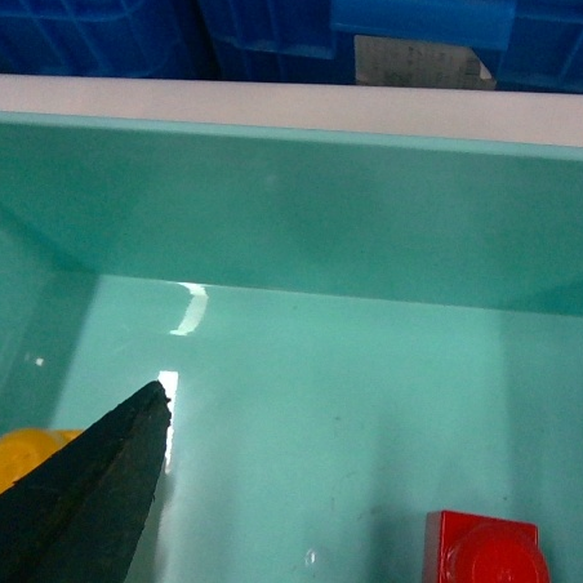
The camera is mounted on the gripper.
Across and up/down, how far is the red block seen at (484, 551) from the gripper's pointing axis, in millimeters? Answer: Go 32 mm right and 64 mm down.
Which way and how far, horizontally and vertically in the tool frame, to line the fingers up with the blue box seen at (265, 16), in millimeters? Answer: The gripper should go 59 mm left and 55 mm up.
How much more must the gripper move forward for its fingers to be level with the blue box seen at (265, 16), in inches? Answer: 11.4 in in the pointing direction.
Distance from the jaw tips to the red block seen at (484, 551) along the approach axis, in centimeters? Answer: It's 1.0 cm.
